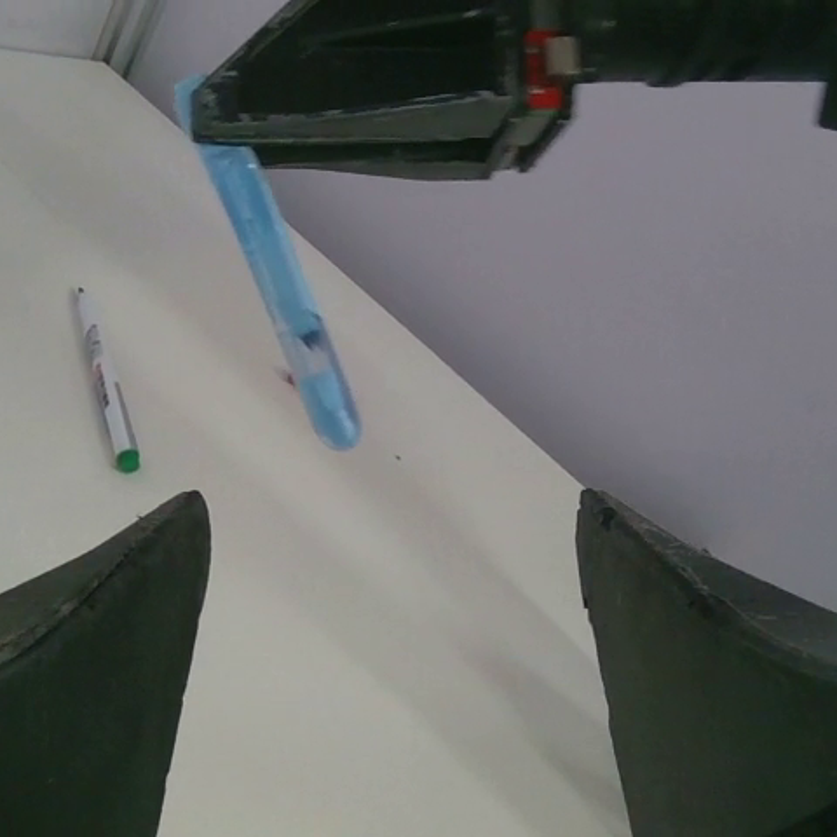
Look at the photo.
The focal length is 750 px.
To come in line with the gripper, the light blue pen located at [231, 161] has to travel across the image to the right.
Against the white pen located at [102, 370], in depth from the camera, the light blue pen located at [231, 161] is closer.
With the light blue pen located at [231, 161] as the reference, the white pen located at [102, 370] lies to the left in the picture.
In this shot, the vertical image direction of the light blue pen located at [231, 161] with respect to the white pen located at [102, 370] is up.
